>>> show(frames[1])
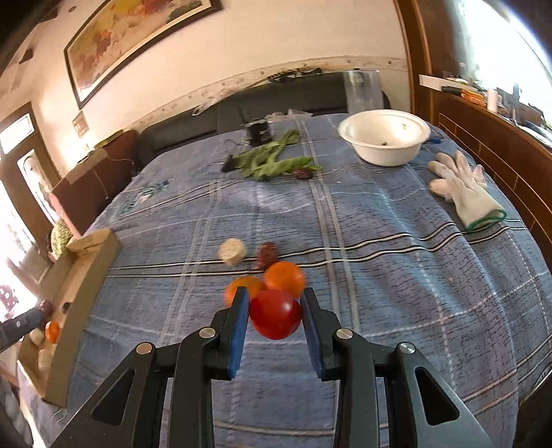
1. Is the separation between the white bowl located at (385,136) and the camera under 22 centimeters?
No.
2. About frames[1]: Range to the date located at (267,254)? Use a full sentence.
Seen from the camera, the date located at (267,254) lies at a depth of 19.6 centimeters.
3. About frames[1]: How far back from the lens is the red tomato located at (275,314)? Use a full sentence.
The picture puts the red tomato located at (275,314) at a depth of 10.8 centimeters.
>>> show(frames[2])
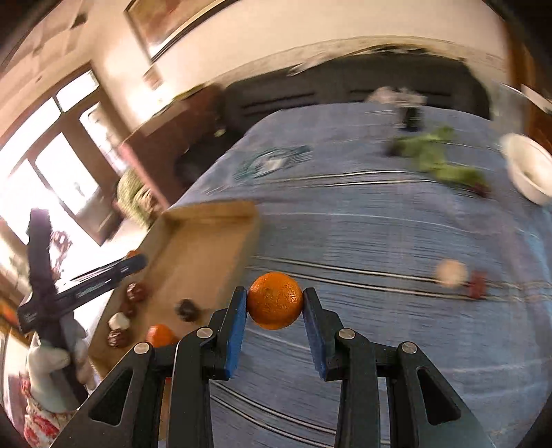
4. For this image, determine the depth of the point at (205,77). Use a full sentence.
The camera is separated from the point at (205,77) by 149.1 centimeters.
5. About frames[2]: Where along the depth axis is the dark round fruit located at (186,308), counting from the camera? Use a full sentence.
The dark round fruit located at (186,308) has a depth from the camera of 21.7 centimeters.
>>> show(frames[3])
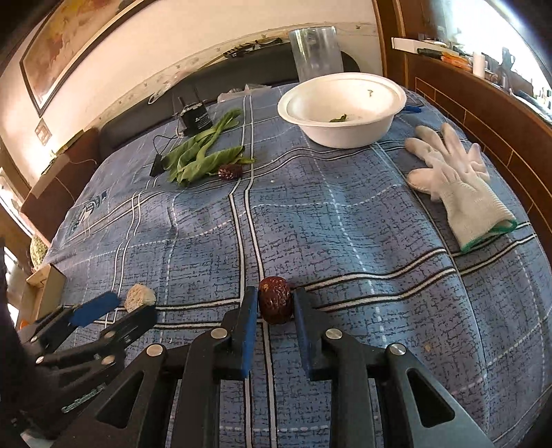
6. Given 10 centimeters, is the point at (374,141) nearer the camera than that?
No.
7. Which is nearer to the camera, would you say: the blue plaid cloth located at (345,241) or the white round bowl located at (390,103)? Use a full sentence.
In this photo, of the blue plaid cloth located at (345,241) and the white round bowl located at (390,103), the one closer to the camera is the blue plaid cloth.
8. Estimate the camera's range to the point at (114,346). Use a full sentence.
The range from the camera to the point at (114,346) is 8.6 centimeters.
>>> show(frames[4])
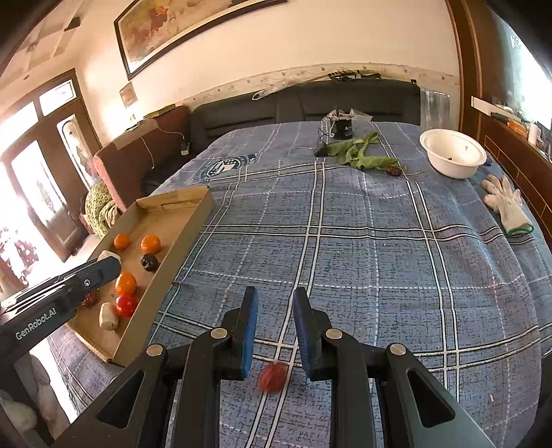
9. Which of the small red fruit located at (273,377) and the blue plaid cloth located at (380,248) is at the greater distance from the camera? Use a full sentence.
Comparing how far the small red fruit located at (273,377) and the blue plaid cloth located at (380,248) are from the camera, the farther is the blue plaid cloth.
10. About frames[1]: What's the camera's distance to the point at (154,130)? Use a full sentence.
The point at (154,130) lies at roughly 133.0 centimeters from the camera.
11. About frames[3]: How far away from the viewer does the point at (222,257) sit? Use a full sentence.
The point at (222,257) has a depth from the camera of 16.4 centimeters.
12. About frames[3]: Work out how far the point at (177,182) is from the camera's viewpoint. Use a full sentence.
Measured from the camera, the point at (177,182) is 24.4 centimeters away.
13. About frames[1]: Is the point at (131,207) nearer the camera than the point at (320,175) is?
No.
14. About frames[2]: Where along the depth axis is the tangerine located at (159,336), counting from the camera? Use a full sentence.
The distance from the camera to the tangerine located at (159,336) comes out to 19.3 centimeters.
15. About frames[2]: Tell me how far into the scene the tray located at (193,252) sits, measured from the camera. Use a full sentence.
The distance from the camera to the tray located at (193,252) is 30.3 centimeters.
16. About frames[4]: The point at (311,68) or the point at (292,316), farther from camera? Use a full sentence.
Looking at the point at (311,68) and the point at (292,316), the one further back is the point at (311,68).
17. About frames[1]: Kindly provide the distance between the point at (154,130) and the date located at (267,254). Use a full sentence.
The date located at (267,254) lies at a distance from the point at (154,130) of about 170.5 centimeters.
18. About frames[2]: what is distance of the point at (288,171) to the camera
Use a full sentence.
The camera is separated from the point at (288,171) by 35.6 centimeters.
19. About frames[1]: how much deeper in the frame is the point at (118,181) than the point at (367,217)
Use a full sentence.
The depth of the point at (118,181) minus the depth of the point at (367,217) comes out to 113.6 centimeters.
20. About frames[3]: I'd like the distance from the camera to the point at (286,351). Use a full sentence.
Along the camera's viewing axis, the point at (286,351) is 11.1 centimeters out.
